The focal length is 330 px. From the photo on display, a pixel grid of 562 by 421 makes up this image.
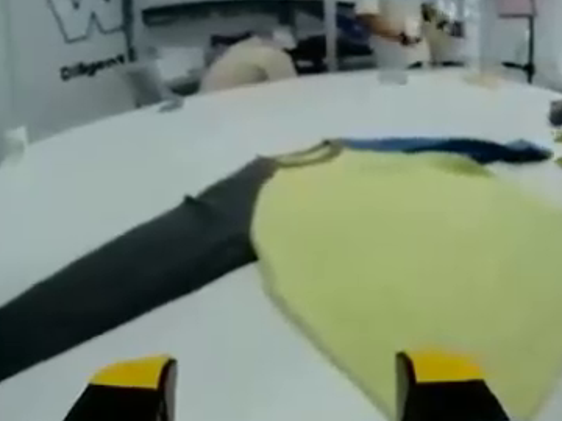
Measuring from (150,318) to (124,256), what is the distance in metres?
0.09

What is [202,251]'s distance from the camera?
0.30m

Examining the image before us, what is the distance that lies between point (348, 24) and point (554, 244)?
10.281 ft

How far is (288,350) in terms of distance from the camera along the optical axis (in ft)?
0.68

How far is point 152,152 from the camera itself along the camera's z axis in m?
0.57

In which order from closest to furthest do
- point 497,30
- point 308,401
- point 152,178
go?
point 308,401
point 152,178
point 497,30

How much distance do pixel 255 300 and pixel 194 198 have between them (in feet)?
0.58

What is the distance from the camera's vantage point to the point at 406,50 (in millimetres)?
1606

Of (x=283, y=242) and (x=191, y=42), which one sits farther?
(x=191, y=42)

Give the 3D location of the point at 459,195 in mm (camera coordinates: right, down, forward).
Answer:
(216, -18, 361)

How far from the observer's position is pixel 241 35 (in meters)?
2.66

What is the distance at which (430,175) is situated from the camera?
41.2 cm

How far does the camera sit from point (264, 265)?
0.916ft

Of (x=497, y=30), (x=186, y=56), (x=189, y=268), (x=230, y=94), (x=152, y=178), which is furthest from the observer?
(x=497, y=30)

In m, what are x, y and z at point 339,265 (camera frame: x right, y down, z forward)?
(0.049, 0.046, 0.273)

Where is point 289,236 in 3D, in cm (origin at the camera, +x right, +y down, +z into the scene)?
(0.8, 2.4, 31.3)

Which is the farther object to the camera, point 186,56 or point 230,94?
point 186,56

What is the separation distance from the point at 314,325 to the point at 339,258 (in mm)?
77

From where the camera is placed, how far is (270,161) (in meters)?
0.48

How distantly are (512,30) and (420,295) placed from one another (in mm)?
5174

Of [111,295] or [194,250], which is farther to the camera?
[194,250]

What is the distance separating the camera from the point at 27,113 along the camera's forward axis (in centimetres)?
191.8

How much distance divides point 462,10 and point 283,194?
4.84m
